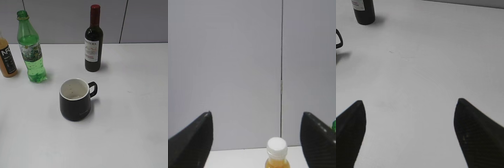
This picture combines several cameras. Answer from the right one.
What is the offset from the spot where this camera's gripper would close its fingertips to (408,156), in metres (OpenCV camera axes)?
(-0.014, 0.102, 0.176)

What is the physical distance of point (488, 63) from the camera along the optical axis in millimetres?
442

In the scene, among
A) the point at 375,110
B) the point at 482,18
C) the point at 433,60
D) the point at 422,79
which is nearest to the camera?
the point at 375,110

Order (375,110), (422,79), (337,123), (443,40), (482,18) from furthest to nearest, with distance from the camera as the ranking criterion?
1. (482,18)
2. (443,40)
3. (422,79)
4. (375,110)
5. (337,123)

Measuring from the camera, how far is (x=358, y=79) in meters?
0.390

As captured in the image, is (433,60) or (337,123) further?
(433,60)

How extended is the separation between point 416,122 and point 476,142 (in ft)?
0.819

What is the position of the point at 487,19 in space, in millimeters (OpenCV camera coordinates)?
(218, -210, 561)

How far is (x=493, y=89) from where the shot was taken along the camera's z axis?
0.392m

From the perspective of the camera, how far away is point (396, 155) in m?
0.298

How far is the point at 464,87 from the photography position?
1.288 feet

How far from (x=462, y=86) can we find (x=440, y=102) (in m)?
0.070

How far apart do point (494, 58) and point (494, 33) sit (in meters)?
0.107

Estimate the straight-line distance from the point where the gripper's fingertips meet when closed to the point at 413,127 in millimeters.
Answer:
216

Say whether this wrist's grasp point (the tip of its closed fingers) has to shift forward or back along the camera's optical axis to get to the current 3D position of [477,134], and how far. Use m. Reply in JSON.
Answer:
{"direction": "back", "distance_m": 0.030}

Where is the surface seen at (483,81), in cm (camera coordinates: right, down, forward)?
(14.7, -0.6, 40.5)

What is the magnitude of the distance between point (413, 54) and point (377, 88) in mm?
136

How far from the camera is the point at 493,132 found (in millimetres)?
82

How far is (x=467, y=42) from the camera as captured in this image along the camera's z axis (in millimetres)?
487

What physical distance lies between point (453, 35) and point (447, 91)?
0.657 feet

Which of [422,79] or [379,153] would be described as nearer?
[379,153]

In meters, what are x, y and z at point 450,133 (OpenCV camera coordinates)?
(0.056, 0.092, 0.326)

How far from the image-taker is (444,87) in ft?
1.278

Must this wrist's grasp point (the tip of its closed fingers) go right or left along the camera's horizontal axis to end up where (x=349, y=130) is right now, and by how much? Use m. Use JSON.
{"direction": "left", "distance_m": 0.031}

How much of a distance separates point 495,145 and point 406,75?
0.339m

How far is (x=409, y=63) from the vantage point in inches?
16.84
